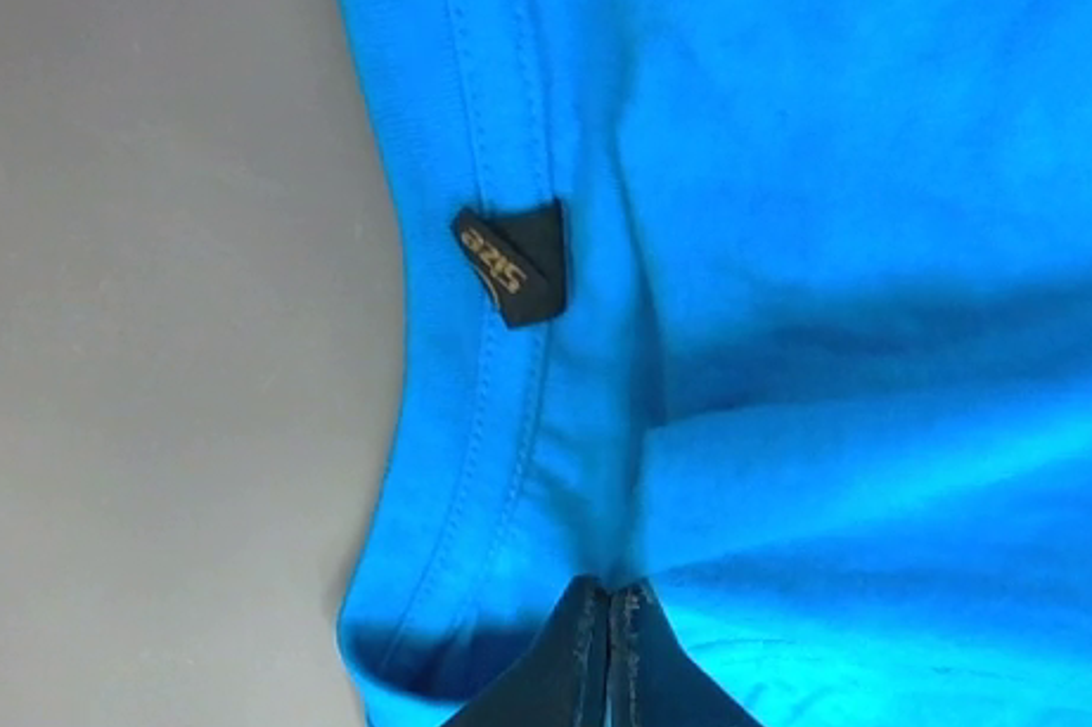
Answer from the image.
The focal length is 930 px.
Quick one: in the image, is the small black label right of the blue cloth at [941, 372] or left of it? Return JSON.
Answer:
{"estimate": "left"}
Is the small black label down or up from the blue cloth at [941, 372], going by the image? Return JSON.
Answer:
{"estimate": "up"}
Based on the image, is the small black label less than 0.03 metres across? Return JSON.
Answer:
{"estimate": true}
